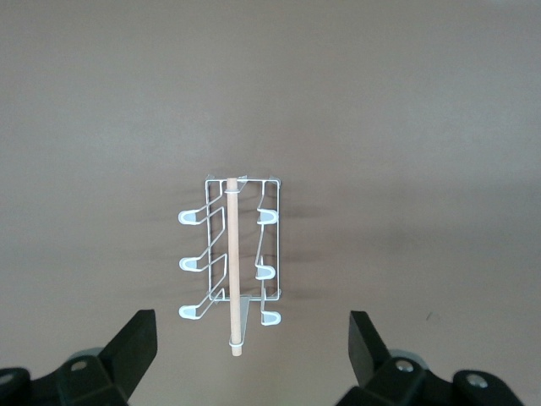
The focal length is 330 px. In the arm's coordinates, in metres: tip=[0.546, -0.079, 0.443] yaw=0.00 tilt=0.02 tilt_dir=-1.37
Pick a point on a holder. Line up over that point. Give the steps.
Holder: pixel (232, 261)
Where the gripper would land: (267, 214)
Error right in the image: about -0.044 m
Error up in the image: about -0.039 m
Image right, in the arm's axes = (cos(yaw), sin(yaw)) = (cos(0.00), sin(0.00)) = (1.000, 0.000)
Image up, in the arm's axes = (-sin(yaw), cos(yaw)) = (0.000, 1.000)
Move = error right * image right + error up * image up = -0.044 * (1.000, 0.000) + (-0.039) * (0.000, 1.000) = (-0.044, -0.039) m
New position = tip + move = (0.546, -0.079) + (-0.044, -0.039) = (0.502, -0.118) m
Length of the move = sqrt((-0.044)^2 + (-0.039)^2) = 0.059 m
Lined up to begin with (within 0.02 m)? 0.059 >= 0.02, so no
